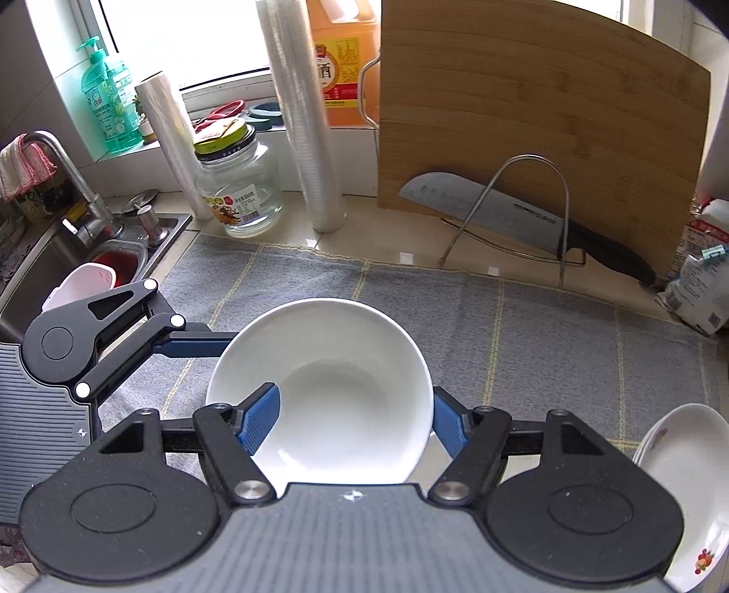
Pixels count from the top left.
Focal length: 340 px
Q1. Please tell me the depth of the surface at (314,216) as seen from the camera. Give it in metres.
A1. 0.419 metres

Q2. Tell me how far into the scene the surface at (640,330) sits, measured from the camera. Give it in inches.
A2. 11.2 inches

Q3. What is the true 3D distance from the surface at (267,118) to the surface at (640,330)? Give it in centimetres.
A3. 55.2 centimetres

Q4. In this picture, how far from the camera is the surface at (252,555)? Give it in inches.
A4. 1.5 inches

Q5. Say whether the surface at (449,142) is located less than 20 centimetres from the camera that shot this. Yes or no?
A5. no

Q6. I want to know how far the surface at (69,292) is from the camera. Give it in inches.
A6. 18.5 inches

